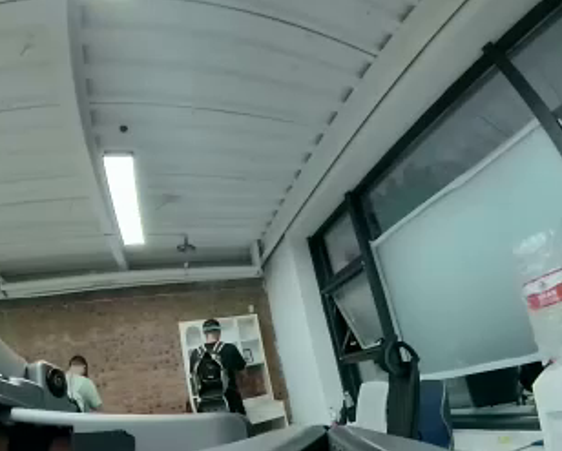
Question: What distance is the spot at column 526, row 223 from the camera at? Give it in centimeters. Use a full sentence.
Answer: The spot at column 526, row 223 appears at a camera distance of 120.4cm.

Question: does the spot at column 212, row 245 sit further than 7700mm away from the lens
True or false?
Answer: False

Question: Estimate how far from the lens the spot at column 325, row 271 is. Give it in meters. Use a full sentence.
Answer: Seen from the camera, the spot at column 325, row 271 lies at a depth of 3.313m.

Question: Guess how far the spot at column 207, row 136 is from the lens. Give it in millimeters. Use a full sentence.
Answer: The range from the camera to the spot at column 207, row 136 is 2328mm.

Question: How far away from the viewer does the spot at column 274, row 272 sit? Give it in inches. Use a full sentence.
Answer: In this image, the depth of the spot at column 274, row 272 is roughly 152.9in.

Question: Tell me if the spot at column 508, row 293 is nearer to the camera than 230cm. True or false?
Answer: True

